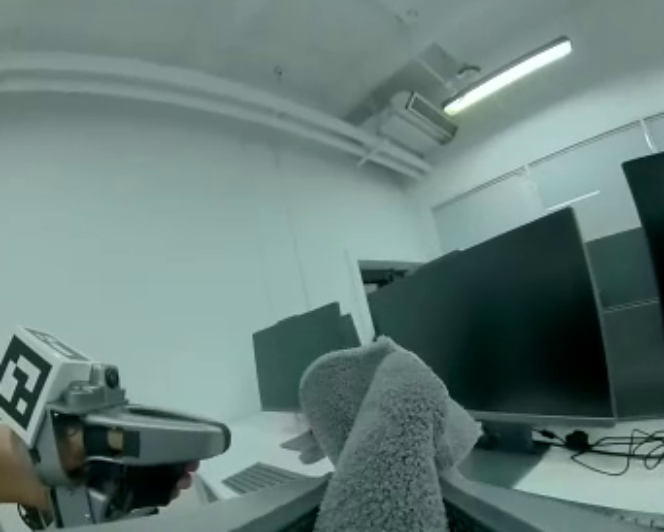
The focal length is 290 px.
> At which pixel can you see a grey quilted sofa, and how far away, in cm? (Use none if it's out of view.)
none
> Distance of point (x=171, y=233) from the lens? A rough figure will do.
The depth is 181 centimeters.
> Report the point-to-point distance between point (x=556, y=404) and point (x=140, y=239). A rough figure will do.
Looks like 204 centimeters.
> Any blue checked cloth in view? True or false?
False
